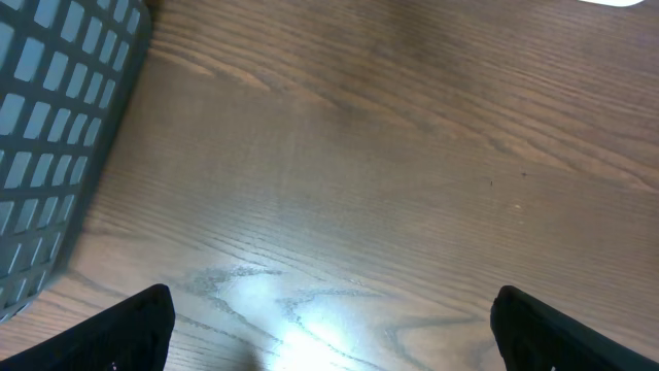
In the tool frame, the grey basket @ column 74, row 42's up/down displacement from the approach line is 6.0 centimeters up.
The forward offset of the grey basket from the gripper's fingertips along the gripper's pointing direction is 18.7 centimeters.
Relative to the end effector, the grey basket falls on the left.
